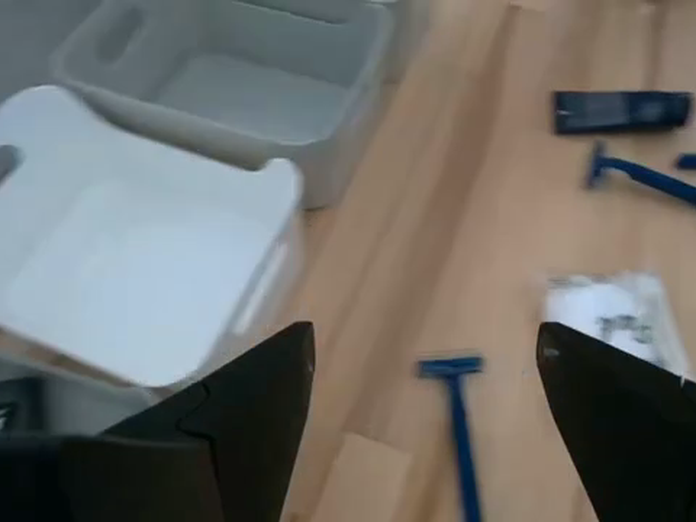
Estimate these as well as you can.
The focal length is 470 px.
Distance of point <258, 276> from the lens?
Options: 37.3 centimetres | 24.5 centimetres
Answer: 24.5 centimetres
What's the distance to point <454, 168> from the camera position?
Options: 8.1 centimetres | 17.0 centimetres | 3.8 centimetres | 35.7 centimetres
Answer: 35.7 centimetres
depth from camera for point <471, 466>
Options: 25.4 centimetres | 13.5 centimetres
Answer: 25.4 centimetres
